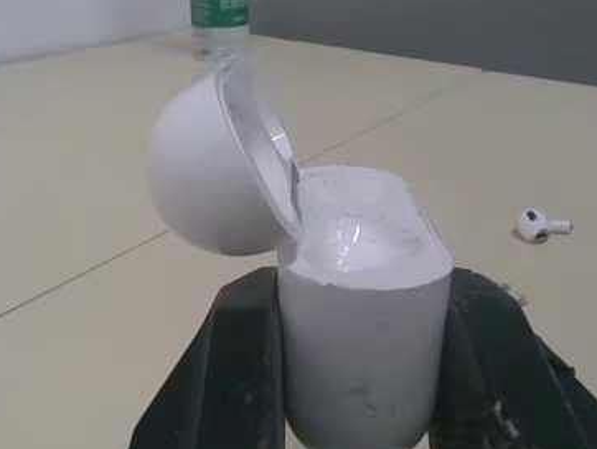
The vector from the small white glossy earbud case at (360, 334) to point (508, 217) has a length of 11.7 inches.
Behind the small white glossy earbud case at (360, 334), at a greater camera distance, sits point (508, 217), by 10.9 inches.
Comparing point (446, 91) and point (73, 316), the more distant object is point (446, 91).
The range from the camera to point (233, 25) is 26.2 inches.
